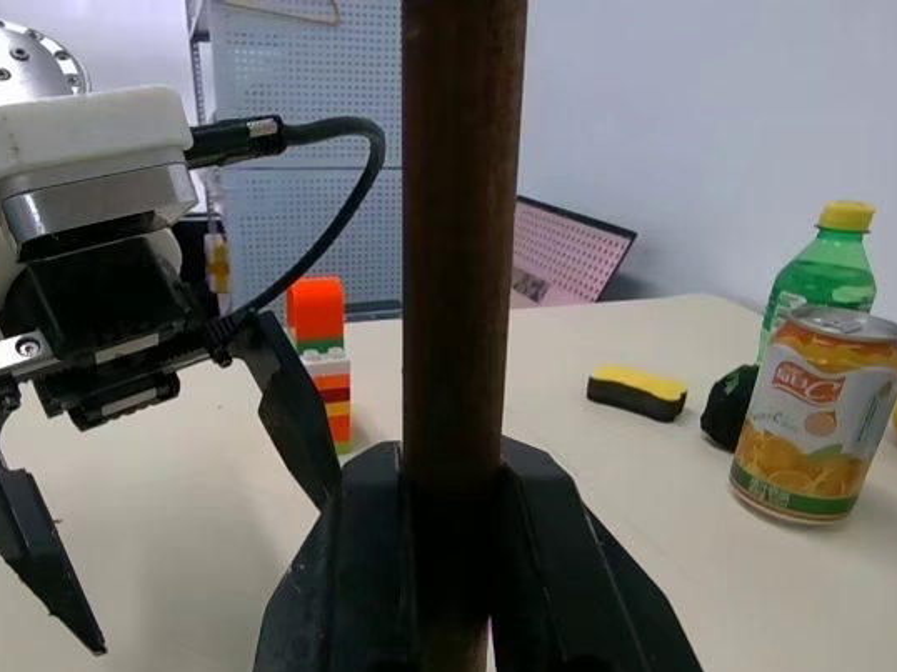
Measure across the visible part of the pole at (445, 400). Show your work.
True size ≈ 1.1 cm
Endpoints: (404, 400), (501, 400)
Apparent size = 501 - 404 = 97 px
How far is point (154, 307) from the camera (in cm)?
18.4
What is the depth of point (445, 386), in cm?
7.5
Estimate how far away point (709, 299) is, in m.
0.788
